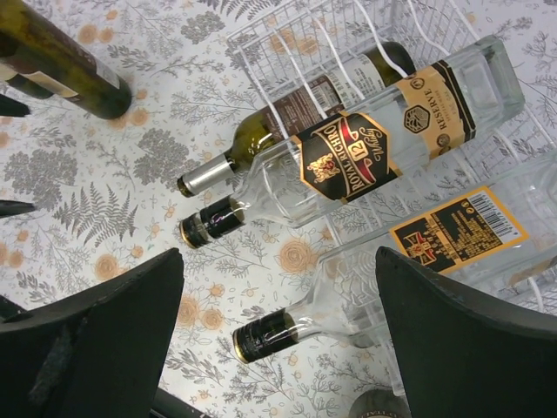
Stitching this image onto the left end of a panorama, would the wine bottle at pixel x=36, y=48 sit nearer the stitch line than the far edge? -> No.
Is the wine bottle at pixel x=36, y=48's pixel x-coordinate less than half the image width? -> Yes.
